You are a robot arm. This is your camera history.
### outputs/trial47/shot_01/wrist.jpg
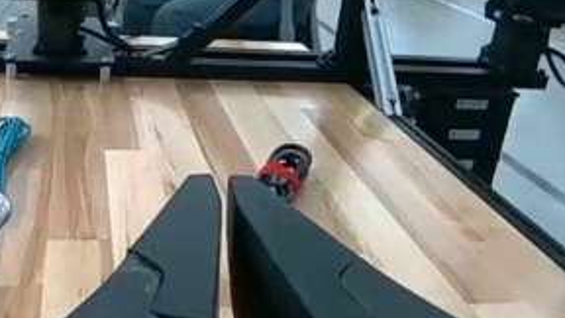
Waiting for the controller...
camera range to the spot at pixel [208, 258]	0.08 metres
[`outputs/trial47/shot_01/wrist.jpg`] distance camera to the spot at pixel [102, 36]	0.76 metres
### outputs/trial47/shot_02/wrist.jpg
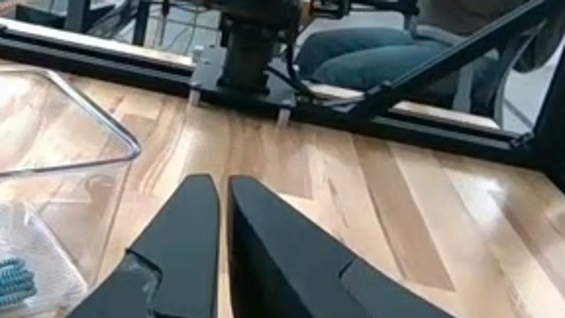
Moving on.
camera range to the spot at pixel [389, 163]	0.72 metres
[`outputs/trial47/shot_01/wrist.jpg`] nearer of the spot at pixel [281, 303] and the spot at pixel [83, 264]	The spot at pixel [281, 303]
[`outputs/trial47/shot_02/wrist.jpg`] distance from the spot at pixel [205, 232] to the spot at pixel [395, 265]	0.46 metres
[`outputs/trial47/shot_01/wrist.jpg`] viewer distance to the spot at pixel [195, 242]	0.08 metres
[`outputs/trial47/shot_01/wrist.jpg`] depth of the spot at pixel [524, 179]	2.84 metres
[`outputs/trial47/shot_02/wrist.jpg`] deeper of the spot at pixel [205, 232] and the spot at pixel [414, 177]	The spot at pixel [414, 177]
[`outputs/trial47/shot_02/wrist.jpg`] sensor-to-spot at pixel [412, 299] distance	0.07 metres
